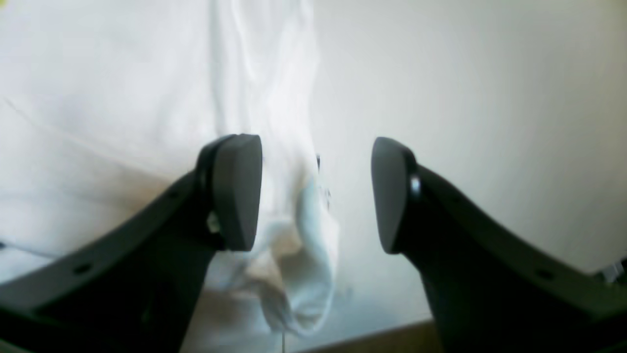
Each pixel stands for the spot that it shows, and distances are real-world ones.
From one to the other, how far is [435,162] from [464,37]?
0.11 meters

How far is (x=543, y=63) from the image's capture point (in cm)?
26.0

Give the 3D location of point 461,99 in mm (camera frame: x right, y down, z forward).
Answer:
(130, -68, 236)

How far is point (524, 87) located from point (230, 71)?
271mm

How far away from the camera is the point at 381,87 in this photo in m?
0.21

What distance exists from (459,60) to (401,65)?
2.30 inches

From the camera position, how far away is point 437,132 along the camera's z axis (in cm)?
23.4

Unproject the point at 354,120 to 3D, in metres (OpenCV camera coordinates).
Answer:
(0.031, -0.044, 0.209)

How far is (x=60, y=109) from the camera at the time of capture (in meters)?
0.14

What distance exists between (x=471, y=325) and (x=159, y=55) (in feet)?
0.65

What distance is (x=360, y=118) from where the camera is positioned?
0.21m

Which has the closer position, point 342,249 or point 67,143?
point 67,143

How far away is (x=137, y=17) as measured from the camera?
0.516 feet

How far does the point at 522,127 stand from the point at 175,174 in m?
0.31

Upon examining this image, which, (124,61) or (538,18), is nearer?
(124,61)

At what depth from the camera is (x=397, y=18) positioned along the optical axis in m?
0.21

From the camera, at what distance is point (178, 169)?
0.547 feet

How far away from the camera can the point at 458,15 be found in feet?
0.73

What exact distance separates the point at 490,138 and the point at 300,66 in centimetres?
19.2

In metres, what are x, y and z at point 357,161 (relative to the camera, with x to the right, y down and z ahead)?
(0.035, -0.012, 0.216)
